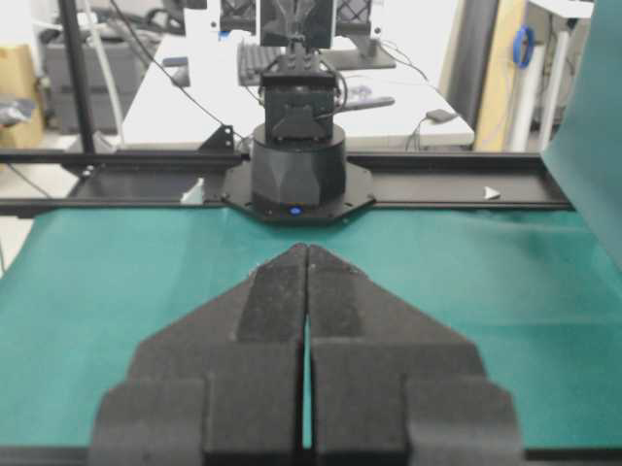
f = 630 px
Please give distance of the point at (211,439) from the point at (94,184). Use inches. ~34.1 inches
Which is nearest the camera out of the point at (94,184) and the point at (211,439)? The point at (211,439)
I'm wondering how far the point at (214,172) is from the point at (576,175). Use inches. ~19.3 inches
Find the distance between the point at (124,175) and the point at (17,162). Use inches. ~6.4 inches
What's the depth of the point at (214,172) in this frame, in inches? ~36.6 inches
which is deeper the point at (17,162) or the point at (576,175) The point at (17,162)
